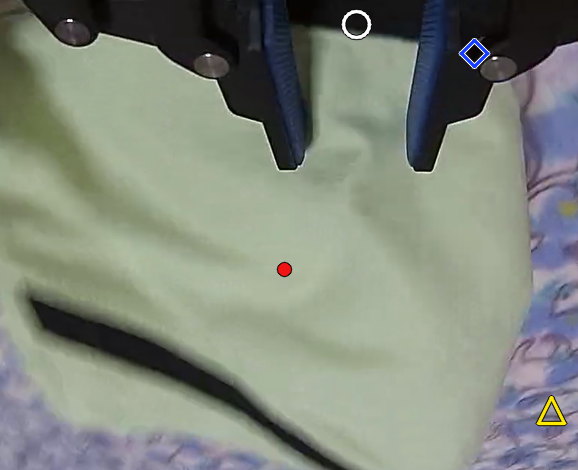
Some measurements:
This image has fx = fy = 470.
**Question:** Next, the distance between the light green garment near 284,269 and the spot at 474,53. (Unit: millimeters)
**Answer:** ~111 mm.

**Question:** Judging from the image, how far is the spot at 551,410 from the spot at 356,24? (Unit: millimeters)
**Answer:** ~435 mm.

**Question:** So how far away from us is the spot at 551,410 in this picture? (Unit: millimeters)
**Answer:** ~391 mm.

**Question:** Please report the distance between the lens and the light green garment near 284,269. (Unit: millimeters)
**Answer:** ~171 mm.

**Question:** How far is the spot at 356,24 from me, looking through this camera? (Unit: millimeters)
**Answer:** ~112 mm.

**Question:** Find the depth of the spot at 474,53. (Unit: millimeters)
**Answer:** ~75 mm.

